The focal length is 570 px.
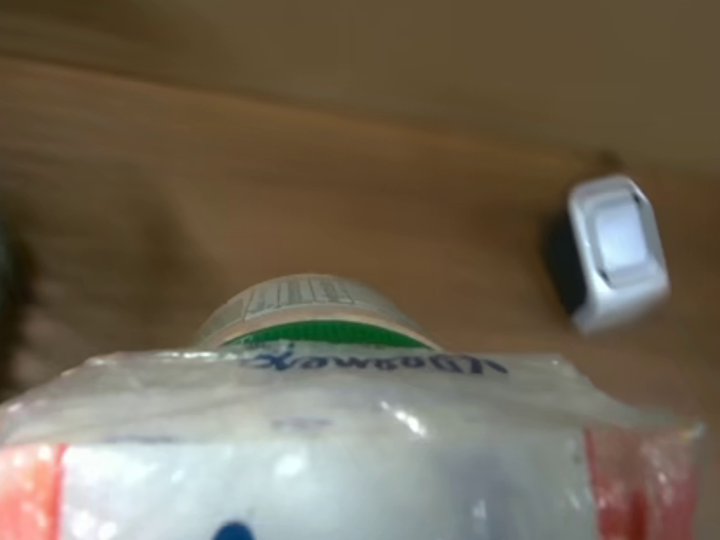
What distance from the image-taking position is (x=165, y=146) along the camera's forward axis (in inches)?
22.05

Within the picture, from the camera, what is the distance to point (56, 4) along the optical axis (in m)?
0.513

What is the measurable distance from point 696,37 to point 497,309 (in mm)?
300

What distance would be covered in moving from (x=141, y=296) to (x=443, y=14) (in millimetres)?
366

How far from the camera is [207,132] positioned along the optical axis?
1.894 ft

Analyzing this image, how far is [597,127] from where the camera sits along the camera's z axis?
630mm

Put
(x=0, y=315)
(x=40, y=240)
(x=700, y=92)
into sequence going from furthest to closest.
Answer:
(x=700, y=92) > (x=40, y=240) > (x=0, y=315)

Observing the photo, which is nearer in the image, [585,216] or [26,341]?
[26,341]

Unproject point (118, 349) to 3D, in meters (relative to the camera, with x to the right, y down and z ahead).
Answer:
(-0.206, 0.068, 0.471)

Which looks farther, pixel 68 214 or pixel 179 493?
pixel 68 214

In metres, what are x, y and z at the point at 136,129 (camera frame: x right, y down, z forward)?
(-0.226, -0.141, 0.561)

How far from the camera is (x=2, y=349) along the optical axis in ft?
1.475

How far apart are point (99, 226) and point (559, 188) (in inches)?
19.17

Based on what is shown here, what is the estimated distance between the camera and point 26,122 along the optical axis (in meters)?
0.538

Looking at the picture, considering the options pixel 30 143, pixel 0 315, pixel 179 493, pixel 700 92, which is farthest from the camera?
pixel 700 92

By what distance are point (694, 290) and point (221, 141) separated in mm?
535

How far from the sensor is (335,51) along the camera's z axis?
0.549 meters

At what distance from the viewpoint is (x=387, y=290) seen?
1.791 ft

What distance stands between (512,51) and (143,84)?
37.3cm

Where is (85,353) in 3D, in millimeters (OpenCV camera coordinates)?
(-231, 70, 463)

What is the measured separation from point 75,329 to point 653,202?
0.629 m

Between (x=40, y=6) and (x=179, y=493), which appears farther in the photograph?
(x=40, y=6)

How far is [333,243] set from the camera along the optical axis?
55.6 cm
